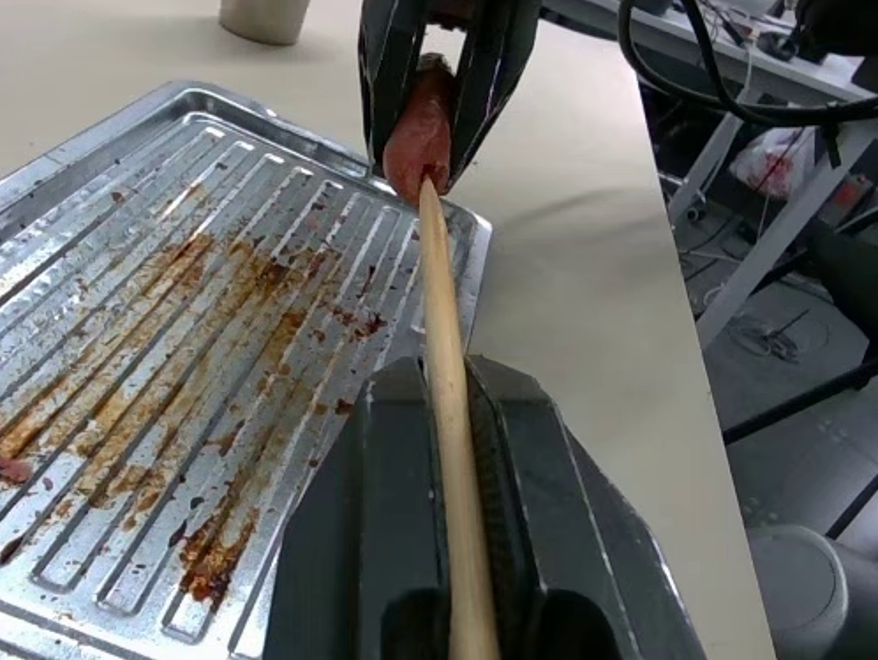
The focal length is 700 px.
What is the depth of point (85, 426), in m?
0.160
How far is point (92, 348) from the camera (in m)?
0.178
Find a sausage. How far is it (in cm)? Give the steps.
Location: (422, 127)
Edge pixels: (395, 127), (451, 133)
Apparent span = sqrt((451 - 395)^2 + (133 - 127)^2) = 56 px
Physical span ≈ 1.4 cm
Distance = focal length * physical span / apparent span = 700 * 1.4 / 56 = 17.5 cm
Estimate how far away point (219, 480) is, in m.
0.160
